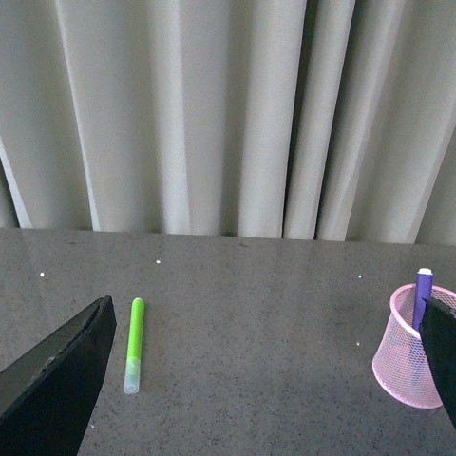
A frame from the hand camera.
Estimate the distance from the camera to the purple pen. No need to be exact.
About 39cm.
How far to the left or right of where the gripper is pointing is the purple pen? No need to be exact.
19cm to the right, approximately.
